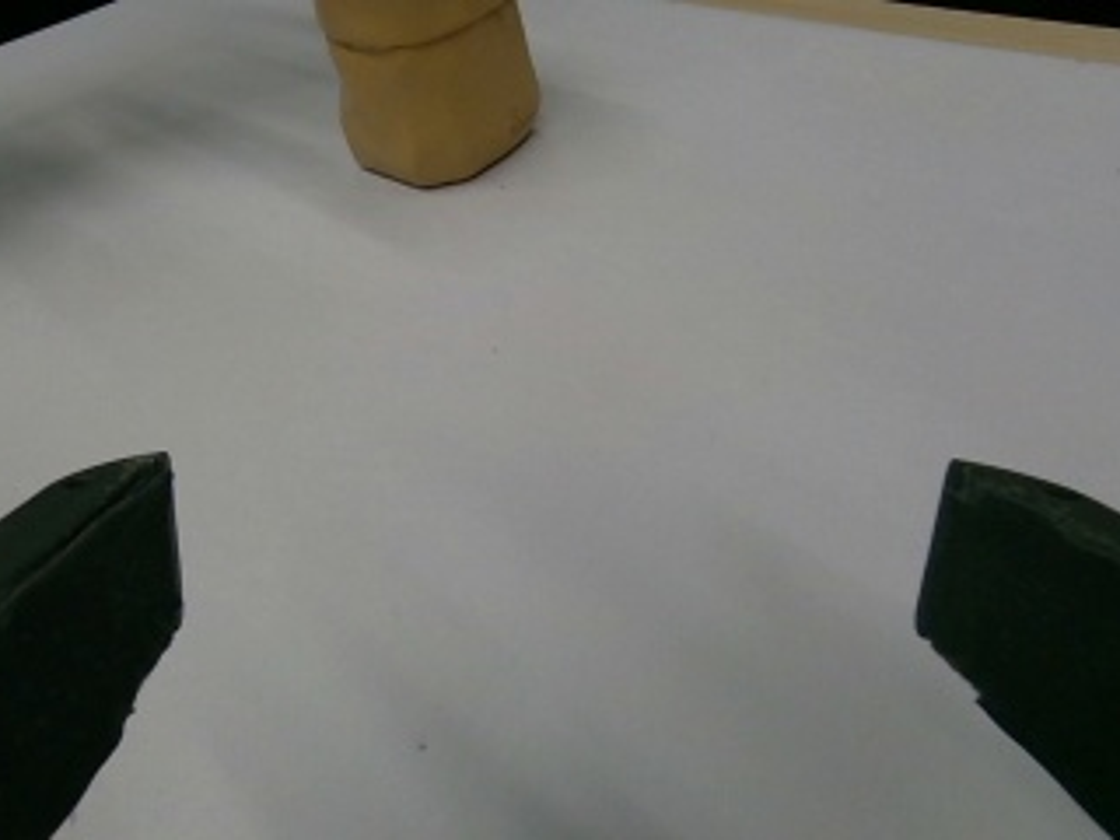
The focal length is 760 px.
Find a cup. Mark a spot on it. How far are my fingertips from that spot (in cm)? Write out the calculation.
Where the fingertips would meet: at (531, 464), depth ≈ 11.2 cm
Cup: at (432, 85), depth ≈ 28.3 cm
Ahead = object depth − fingertip depth = 28.3 − 11.2 = 17.1 cm
Right of the fingertips ≈ -2.3 cm
Down from the fingertips ≈ -13.1 cm
Straight-line distance = √(ahead² + right² + down²) = √(17.1² + (-2.3)² + (-13.1)²) = 21.7 cm
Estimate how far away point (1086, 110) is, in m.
0.285
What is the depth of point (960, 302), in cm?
22.4
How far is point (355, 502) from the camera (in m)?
0.205
